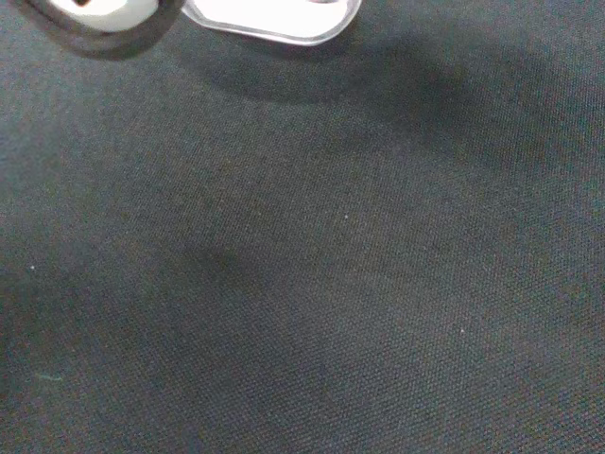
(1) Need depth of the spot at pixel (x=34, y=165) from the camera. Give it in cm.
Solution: Around 15.4 cm.
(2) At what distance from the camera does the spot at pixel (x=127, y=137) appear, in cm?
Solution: It's roughly 15.7 cm from the lens.
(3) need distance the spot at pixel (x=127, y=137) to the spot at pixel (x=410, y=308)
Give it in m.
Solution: Approximately 0.088 m.
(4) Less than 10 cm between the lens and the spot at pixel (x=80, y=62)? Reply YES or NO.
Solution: NO.
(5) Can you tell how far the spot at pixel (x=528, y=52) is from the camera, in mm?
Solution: 168 mm or so.
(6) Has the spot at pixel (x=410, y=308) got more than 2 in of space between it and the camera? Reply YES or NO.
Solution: YES.
